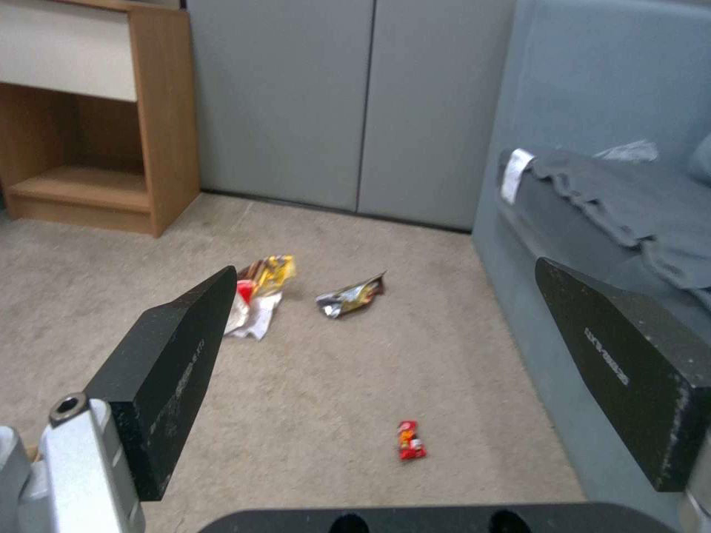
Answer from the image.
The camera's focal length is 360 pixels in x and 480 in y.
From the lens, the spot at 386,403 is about 616 mm away.
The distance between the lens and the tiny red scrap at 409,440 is 564 mm.
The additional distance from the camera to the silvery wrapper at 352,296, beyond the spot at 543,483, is 278 mm.
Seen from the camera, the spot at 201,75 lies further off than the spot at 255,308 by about 313 mm.
